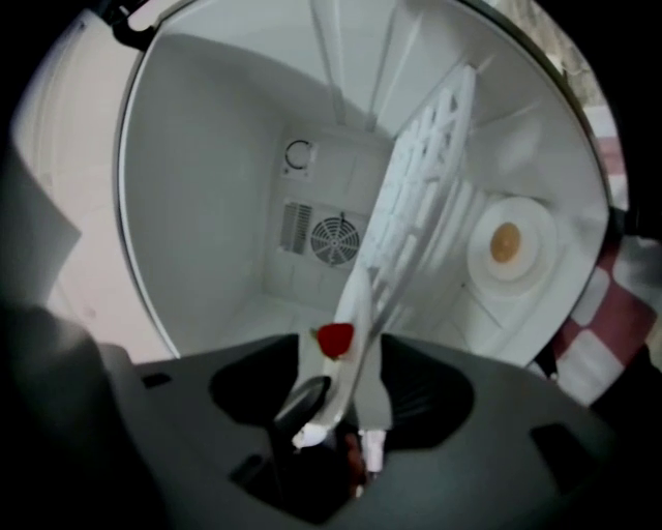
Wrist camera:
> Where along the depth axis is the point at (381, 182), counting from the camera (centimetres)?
21.5cm
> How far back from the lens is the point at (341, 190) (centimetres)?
22.6cm
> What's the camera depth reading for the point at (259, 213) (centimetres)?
22.9cm
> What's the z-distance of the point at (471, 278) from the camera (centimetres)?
21.6cm
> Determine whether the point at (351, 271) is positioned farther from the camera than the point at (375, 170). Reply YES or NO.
YES
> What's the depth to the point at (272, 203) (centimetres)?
24.3cm
